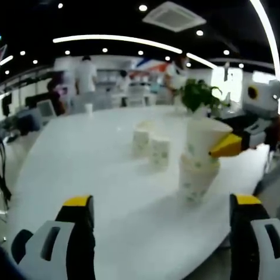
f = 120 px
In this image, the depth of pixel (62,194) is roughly 8.8 in.
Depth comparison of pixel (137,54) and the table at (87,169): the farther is pixel (137,54).
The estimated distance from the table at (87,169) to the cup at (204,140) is 11.7 in.
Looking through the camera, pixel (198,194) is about 7.6 in away.
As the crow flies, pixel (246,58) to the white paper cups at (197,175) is 219.4 in.
